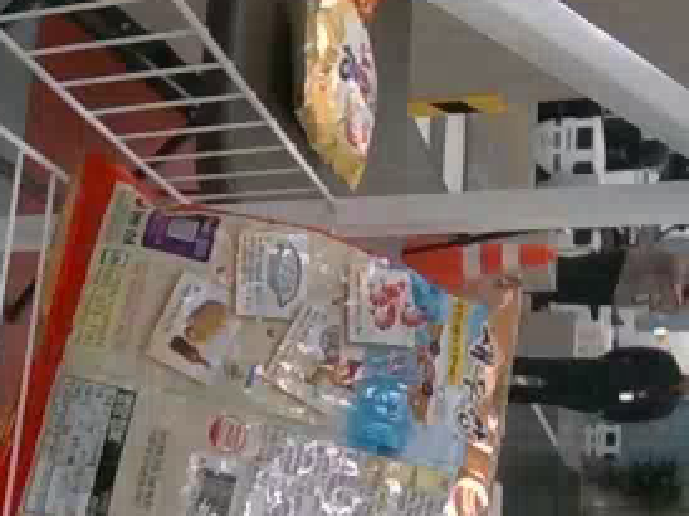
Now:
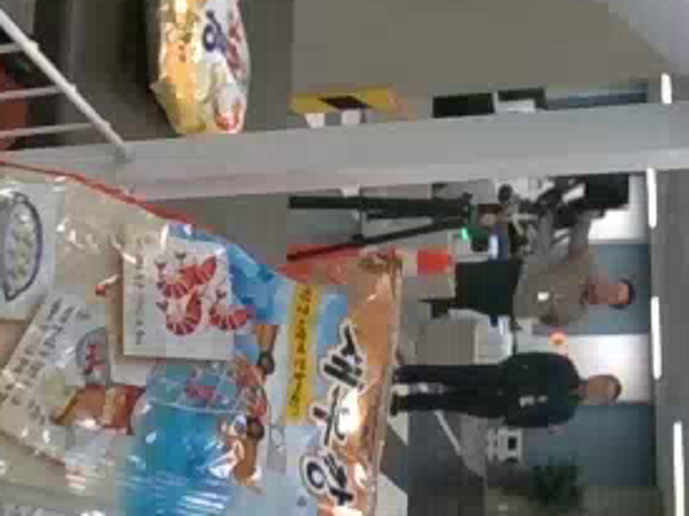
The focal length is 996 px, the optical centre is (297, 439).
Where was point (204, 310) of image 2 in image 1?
[397, 314]
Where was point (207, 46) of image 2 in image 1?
[343, 76]
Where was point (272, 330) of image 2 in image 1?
[439, 328]
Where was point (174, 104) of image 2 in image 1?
[313, 126]
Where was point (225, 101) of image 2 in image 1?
[356, 122]
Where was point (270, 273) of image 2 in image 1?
[436, 290]
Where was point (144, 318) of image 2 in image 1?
[361, 319]
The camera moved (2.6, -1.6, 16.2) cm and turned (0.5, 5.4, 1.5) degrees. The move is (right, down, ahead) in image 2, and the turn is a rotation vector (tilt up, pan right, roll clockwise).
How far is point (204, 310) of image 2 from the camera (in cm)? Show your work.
Same point in image 1: (397, 314)
Lens distortion: small
Corrected for the turn = (397, 314) rotated by (-0.5, -5.4, -1.5) degrees = (300, 322)
Parallax in x = 300 − 204 = 96 px
Pixels from centre = 300 − 297 = 3 px
Depth = (focal length × move right − pixels from centre × move ahead) ÷ parallax = (996 × 2.6 − 3 × 16.2) ÷ 96 = (2589.6 − 48.6) ÷ 96 = 2541 ÷ 96 = 26.5 cm
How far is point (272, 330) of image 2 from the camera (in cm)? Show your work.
Same point in image 1: (439, 328)
Lens distortion: small
Corrected for the turn = (439, 328) rotated by (-0.5, -5.4, -1.5) degrees = (341, 335)
Parallax in x = 341 − 272 = 69 px
Pixels from centre = 341 − 297 = 44 px
Depth = (focal length × move right − pixels from centre × move ahead) ÷ parallax = (996 × 2.6 − 44 × 16.2) ÷ 69 = (2589.6 − 712.8) ÷ 69 = 1876.8 ÷ 69 = 27.2 cm
